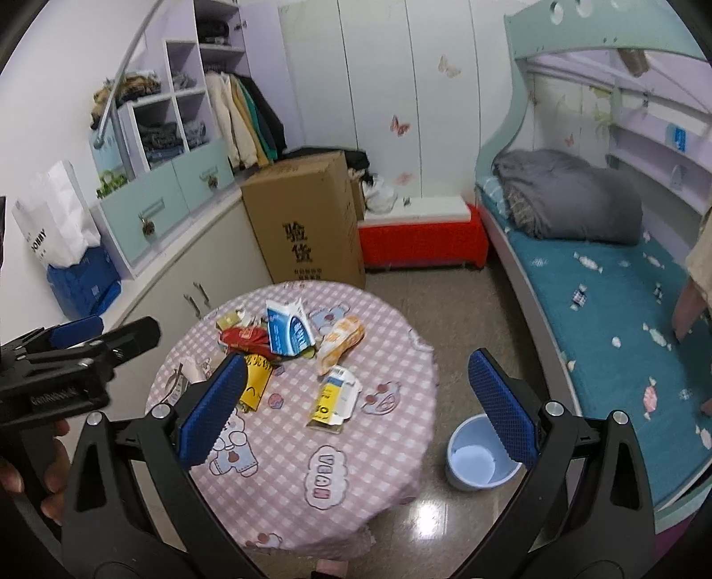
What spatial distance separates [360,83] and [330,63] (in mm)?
232

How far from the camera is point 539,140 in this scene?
1378mm

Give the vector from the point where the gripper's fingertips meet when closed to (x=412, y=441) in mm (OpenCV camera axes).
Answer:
(74, 193, 194)

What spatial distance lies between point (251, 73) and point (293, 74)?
0.276 m

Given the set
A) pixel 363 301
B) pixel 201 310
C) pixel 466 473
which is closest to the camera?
pixel 363 301

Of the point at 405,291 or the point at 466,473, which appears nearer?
the point at 466,473

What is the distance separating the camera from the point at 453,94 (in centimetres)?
134.1

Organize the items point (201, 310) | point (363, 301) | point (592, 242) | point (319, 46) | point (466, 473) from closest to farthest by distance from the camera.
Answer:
point (363, 301) → point (466, 473) → point (201, 310) → point (592, 242) → point (319, 46)

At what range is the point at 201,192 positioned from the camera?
3.358 feet

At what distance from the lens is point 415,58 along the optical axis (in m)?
1.235

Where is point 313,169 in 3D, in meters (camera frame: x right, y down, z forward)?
(-0.183, -0.439, 1.085)

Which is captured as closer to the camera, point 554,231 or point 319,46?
point 554,231

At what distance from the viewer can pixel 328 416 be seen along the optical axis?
0.332m

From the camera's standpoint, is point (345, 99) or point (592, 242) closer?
point (592, 242)

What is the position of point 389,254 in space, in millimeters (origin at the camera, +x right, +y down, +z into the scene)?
(194, -119, 1663)

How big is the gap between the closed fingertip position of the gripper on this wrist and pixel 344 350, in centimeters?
31.7

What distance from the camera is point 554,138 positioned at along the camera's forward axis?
133.8 centimetres

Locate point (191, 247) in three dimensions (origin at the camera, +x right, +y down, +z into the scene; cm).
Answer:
(-60.7, -9.9, 87.3)

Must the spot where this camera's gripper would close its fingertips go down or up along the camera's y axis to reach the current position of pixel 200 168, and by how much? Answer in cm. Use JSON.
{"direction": "up", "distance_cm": 50.0}

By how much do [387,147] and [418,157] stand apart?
207 mm

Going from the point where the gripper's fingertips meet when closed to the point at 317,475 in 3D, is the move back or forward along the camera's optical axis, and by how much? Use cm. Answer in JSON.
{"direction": "forward", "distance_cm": 16.8}

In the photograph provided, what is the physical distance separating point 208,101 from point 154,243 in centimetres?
75.3

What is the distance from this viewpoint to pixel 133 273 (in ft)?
2.310

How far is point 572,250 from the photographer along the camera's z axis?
1016 mm

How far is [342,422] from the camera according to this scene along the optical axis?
0.364 m

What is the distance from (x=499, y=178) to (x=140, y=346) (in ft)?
5.872

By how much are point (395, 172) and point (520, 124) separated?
92.0cm
